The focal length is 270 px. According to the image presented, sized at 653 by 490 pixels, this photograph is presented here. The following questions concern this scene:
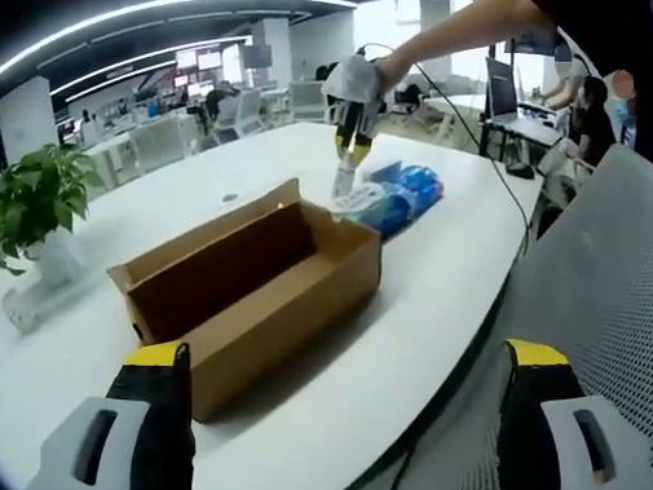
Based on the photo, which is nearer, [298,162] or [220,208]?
[220,208]

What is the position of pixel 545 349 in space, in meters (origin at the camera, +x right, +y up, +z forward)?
(0.087, -0.044, 0.079)

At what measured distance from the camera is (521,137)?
2.330ft

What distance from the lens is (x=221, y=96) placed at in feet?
8.078

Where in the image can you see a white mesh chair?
(647, 305)

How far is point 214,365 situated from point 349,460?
5.97 inches

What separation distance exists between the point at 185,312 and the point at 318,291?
0.197 m

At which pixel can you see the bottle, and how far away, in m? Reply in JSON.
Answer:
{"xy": [343, 175], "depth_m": 0.491}

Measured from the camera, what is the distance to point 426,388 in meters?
0.248

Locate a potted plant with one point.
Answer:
(29, 204)

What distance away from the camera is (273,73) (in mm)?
5653

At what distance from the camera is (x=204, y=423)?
0.747ft

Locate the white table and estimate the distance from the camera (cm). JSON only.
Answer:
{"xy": [433, 277], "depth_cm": 38.0}

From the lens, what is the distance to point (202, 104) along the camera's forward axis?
2886mm

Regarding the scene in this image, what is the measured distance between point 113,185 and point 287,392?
128.92 inches

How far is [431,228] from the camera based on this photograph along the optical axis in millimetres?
483

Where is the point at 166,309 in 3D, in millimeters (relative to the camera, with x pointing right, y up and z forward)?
(-209, -86, 307)

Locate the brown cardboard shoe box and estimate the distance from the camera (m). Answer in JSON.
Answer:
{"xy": [254, 281], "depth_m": 0.397}

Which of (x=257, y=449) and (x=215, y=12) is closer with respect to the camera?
(x=257, y=449)

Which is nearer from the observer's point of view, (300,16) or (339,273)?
(339,273)

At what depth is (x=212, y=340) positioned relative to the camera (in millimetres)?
317

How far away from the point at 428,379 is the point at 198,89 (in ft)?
12.409
